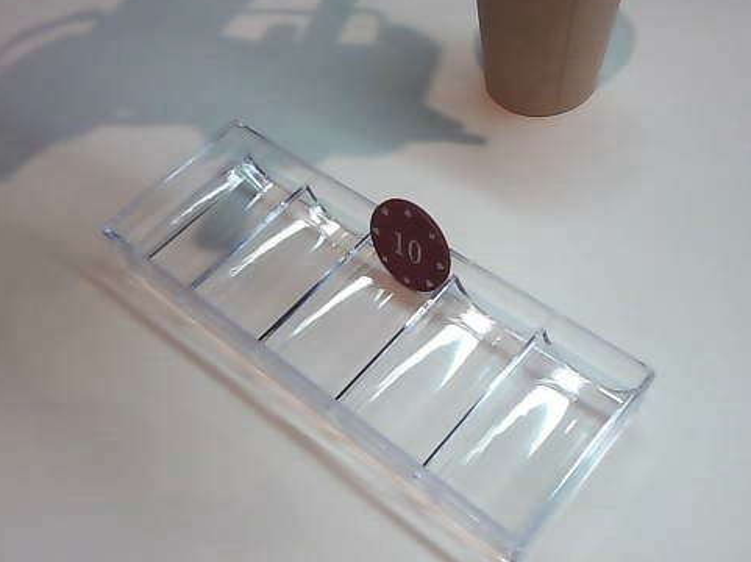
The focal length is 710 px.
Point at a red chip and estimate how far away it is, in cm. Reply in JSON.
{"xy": [408, 239], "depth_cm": 26.5}
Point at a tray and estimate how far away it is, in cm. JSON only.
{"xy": [480, 397], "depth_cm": 25.8}
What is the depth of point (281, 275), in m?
0.29
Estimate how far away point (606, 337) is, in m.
0.27
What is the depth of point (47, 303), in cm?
30.1
